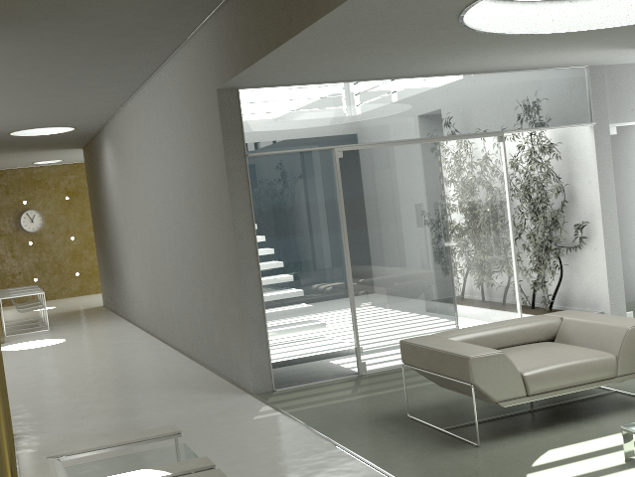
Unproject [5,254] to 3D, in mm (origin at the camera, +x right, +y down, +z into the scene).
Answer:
(-7533, 399, 21330)

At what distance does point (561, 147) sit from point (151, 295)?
6.02m

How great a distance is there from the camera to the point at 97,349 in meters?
11.9

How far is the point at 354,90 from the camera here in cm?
814

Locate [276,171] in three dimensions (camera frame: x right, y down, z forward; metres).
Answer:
(-0.36, -0.60, 7.88)

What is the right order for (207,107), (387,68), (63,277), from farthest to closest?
(63,277) > (207,107) > (387,68)

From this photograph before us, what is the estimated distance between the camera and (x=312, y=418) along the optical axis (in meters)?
6.67

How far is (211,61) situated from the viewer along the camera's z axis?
25.4ft

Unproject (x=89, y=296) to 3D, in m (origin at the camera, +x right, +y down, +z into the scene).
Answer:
(-5.54, 1.42, 21.45)

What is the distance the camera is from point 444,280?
8411 millimetres

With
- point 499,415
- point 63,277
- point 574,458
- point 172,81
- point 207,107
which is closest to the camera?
point 574,458

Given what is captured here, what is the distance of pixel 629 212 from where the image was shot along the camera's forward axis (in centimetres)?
944

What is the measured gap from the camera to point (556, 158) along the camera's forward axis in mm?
9163

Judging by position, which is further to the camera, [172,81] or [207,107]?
[172,81]

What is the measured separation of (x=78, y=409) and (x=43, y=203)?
14544 millimetres

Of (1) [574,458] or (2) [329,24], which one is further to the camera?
(2) [329,24]

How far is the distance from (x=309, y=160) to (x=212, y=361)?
257 centimetres

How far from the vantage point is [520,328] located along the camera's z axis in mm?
6404

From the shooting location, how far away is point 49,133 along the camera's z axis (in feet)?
49.2

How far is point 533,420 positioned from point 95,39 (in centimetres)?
501

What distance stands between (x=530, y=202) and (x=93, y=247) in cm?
1443

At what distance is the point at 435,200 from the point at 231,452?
3465 mm

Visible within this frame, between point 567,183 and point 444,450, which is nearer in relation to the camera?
point 444,450
